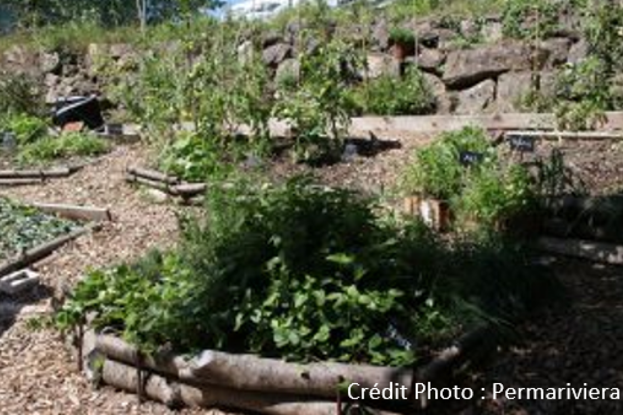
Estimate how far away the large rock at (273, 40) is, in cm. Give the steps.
Edges: (261, 45), (283, 36)
Real size ≈ 35.8 cm
Apparent size = √((283 − 261)² + (45 − 36)²) = 24 px
Focal length ≈ 870 px
Depth = focal length × real size ÷ apparent size = 870 × 35.8 ÷ 24 = 1297.7 cm
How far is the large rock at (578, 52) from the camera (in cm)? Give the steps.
Edges: (587, 42), (566, 62)
Real size ≈ 33.1 cm
Apparent size = √((587 − 566)² + (62 − 42)²) = 29 px
Depth = focal length × real size ÷ apparent size = 870 × 33.1 ÷ 29 = 993.0 cm
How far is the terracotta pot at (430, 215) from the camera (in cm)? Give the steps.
Edges: (404, 204), (451, 218)
Real size ≈ 33.7 cm
Apparent size = √((451 − 404)² + (218 − 204)²) = 49 px
Depth = focal length × real size ÷ apparent size = 870 × 33.7 ÷ 49 = 598.3 cm
